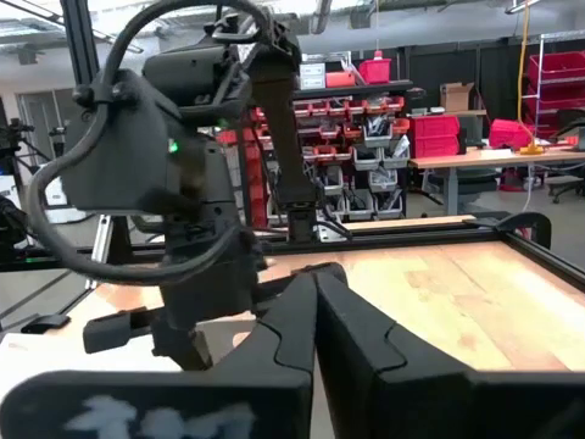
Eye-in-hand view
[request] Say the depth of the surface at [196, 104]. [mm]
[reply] roughly 252 millimeters
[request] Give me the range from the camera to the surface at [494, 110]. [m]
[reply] roughly 3.706 meters
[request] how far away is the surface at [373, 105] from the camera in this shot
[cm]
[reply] roughly 207.6 centimeters
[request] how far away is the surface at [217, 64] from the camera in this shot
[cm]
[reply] roughly 26.2 centimeters
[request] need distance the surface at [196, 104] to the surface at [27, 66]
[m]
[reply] roughly 5.210 meters
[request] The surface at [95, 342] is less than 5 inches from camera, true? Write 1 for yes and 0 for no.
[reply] 0
